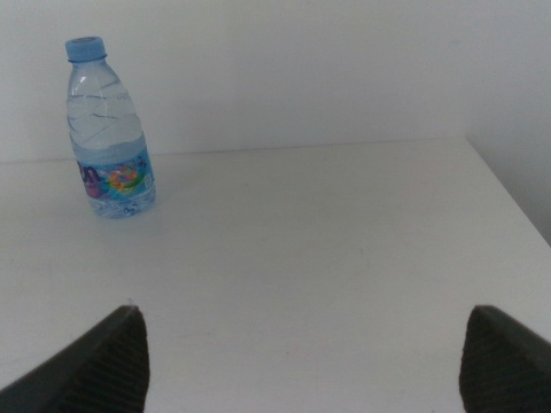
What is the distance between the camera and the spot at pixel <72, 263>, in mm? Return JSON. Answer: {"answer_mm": 453}
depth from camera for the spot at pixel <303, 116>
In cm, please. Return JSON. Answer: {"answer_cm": 63}
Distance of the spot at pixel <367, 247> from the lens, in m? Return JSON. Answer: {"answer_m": 0.45}
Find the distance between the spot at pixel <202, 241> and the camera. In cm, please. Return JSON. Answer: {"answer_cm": 47}
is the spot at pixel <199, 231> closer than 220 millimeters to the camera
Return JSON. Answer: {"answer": false}
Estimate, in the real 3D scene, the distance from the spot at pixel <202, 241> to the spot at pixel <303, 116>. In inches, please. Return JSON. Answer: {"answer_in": 9}
